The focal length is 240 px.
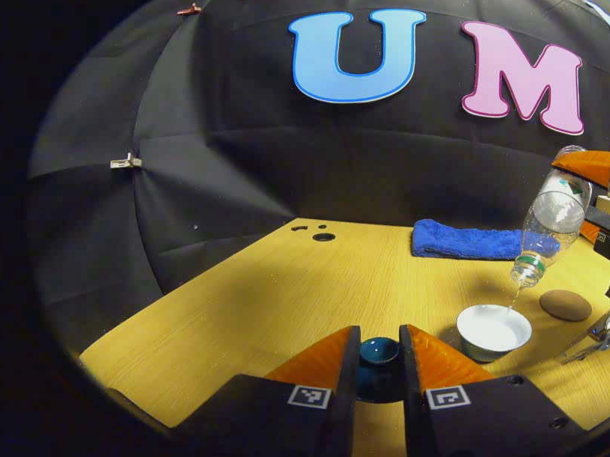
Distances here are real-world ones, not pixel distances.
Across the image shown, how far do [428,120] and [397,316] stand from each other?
455 millimetres

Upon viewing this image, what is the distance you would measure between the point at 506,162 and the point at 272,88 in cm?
60.9

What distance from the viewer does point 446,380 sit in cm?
6.8

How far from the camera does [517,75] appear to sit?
263 mm

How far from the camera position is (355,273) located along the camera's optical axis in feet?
1.359

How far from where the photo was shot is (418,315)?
272mm

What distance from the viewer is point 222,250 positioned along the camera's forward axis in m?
0.777

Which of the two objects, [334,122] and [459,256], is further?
[334,122]

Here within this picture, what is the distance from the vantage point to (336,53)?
0.409m

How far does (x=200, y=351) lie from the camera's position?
0.230 meters

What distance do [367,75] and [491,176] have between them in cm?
39.2

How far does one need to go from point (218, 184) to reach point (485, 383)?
0.760 metres

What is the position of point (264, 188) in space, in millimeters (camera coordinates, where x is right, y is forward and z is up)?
(-125, 711, 132)

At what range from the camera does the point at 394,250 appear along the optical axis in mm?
504

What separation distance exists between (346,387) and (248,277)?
0.358 metres

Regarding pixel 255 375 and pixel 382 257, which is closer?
pixel 255 375

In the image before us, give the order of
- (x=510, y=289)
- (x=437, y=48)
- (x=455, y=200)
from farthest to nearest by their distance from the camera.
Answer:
(x=455, y=200)
(x=437, y=48)
(x=510, y=289)

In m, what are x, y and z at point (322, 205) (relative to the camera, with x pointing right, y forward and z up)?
(0.048, 0.690, 0.075)

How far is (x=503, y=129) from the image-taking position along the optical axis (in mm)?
355

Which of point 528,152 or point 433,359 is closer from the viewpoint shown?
point 433,359

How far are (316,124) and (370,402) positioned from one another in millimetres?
585

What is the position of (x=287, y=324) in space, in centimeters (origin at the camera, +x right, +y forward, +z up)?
(-2.9, 28.5, -13.5)

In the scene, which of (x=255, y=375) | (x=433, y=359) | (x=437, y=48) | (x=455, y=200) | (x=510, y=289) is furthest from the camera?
(x=455, y=200)
